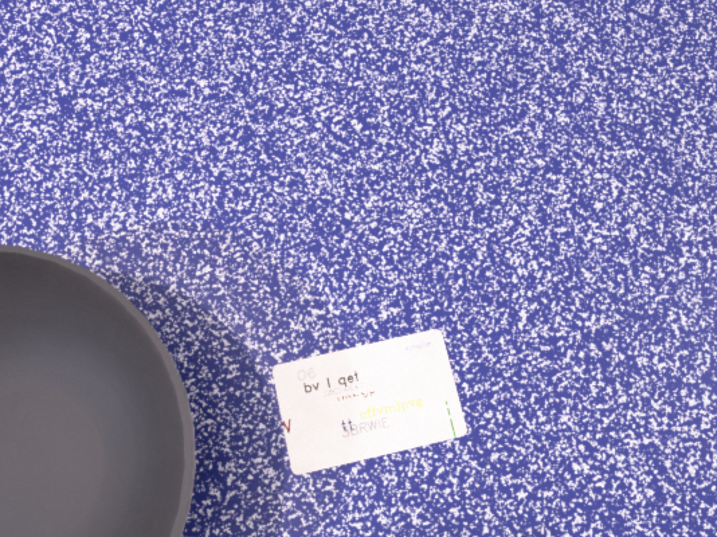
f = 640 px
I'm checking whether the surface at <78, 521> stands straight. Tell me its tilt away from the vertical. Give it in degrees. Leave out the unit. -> 87
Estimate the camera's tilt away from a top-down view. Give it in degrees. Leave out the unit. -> 17
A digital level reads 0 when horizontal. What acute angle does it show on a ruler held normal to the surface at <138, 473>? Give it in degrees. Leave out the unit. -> 61
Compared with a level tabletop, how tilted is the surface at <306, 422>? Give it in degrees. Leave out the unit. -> 0
